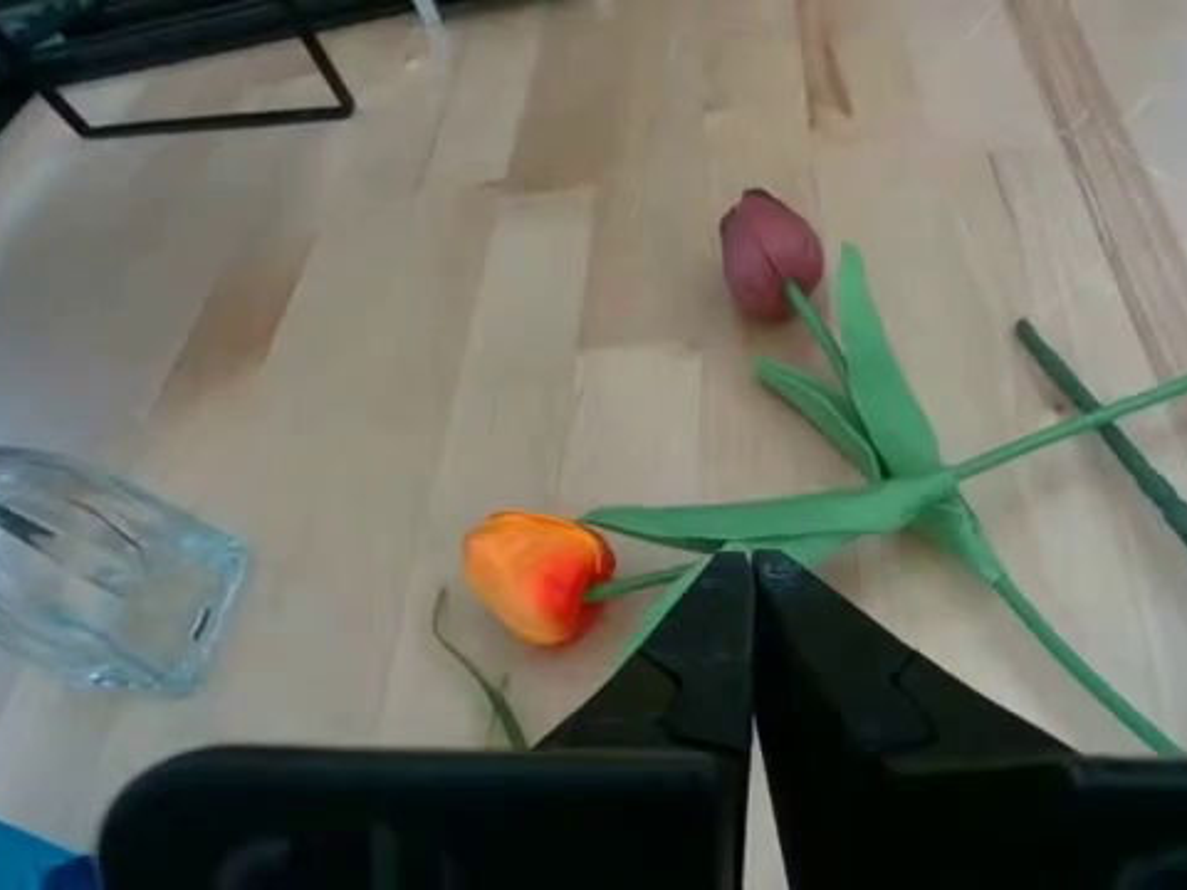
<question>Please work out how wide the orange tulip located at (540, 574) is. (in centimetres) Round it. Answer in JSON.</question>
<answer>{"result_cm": 4}</answer>
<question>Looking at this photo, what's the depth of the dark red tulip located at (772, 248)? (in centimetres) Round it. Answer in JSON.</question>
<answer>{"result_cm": 27}</answer>
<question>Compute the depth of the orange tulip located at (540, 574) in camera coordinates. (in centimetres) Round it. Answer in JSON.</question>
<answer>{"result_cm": 21}</answer>
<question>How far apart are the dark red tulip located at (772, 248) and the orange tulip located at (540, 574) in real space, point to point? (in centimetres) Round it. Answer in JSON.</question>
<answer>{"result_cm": 13}</answer>
